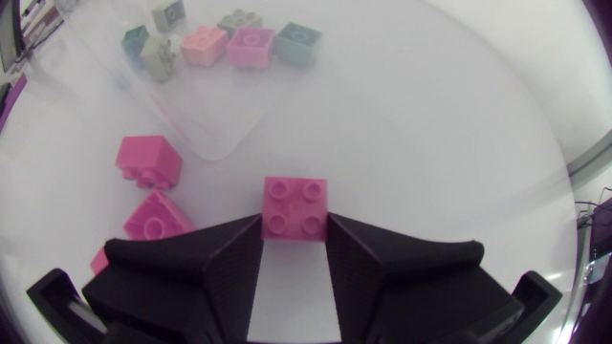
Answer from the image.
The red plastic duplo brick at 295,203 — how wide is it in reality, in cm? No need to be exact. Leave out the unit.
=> 3
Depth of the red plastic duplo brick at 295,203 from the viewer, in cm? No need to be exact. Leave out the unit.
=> 10
